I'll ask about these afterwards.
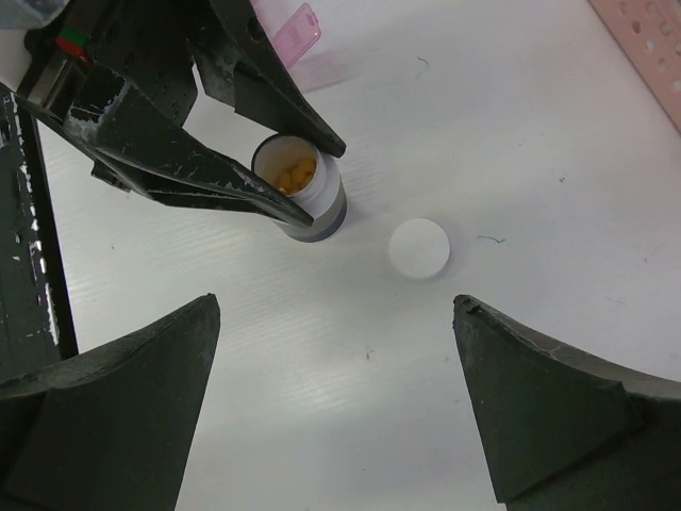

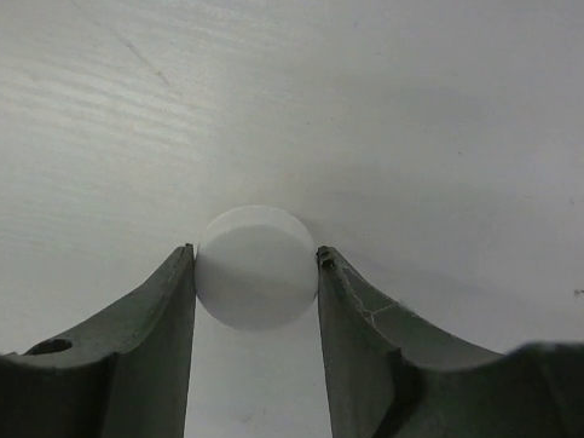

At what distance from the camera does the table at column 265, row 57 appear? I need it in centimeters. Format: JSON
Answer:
{"value_cm": 14.9}
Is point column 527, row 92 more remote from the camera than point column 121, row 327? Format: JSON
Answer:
{"value": true}
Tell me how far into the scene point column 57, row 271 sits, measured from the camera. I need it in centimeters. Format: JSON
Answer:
{"value_cm": 17.5}
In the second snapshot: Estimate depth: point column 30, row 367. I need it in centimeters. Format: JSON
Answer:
{"value_cm": 4.2}
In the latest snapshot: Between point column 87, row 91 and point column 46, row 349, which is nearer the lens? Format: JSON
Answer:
{"value": "point column 46, row 349"}
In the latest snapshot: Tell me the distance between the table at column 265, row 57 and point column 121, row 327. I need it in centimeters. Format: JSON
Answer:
{"value_cm": 9.9}
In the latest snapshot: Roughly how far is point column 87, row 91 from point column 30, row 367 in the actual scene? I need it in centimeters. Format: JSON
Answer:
{"value_cm": 13.2}
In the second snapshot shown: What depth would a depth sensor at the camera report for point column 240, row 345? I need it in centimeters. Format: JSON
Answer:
{"value_cm": 18.6}
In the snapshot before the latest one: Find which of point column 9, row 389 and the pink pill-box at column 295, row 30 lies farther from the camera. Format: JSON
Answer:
{"value": "pink pill-box at column 295, row 30"}
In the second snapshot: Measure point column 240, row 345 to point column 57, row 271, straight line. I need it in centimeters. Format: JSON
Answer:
{"value_cm": 7.6}
